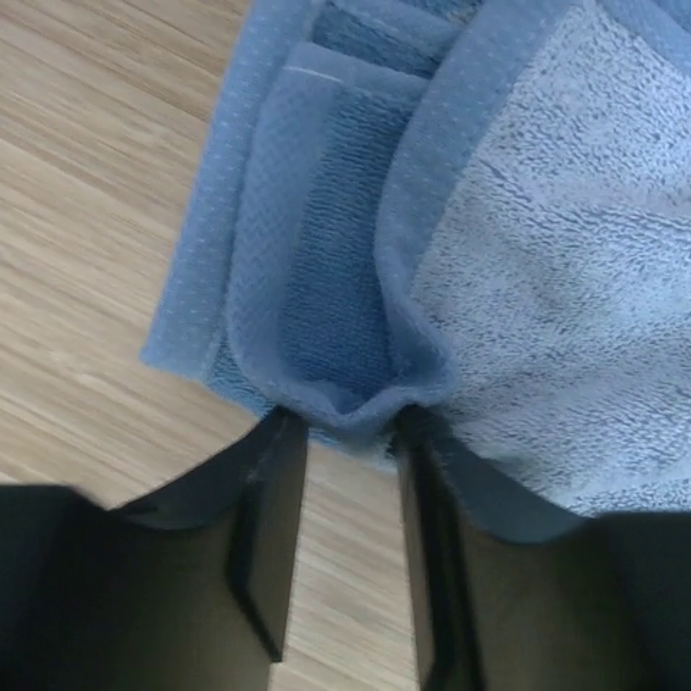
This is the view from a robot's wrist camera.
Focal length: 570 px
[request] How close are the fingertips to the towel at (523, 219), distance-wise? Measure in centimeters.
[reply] About 6.5 cm straight-line.
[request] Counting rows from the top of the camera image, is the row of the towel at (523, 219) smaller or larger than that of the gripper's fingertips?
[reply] The row number is smaller for the towel at (523, 219).
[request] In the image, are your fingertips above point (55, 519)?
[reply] Yes.
